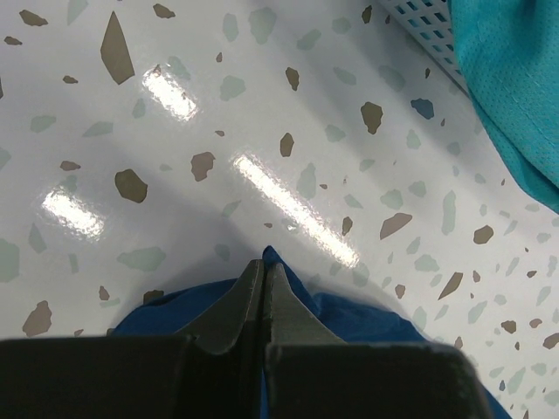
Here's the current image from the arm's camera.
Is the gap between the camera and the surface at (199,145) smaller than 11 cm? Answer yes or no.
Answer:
no
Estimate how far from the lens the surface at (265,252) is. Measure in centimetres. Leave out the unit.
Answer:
20.5
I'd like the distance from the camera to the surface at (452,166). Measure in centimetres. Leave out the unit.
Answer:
23.6
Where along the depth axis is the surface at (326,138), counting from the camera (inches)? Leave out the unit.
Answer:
8.1
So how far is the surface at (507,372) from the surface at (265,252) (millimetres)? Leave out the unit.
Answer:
250
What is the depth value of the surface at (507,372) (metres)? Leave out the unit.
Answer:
0.292
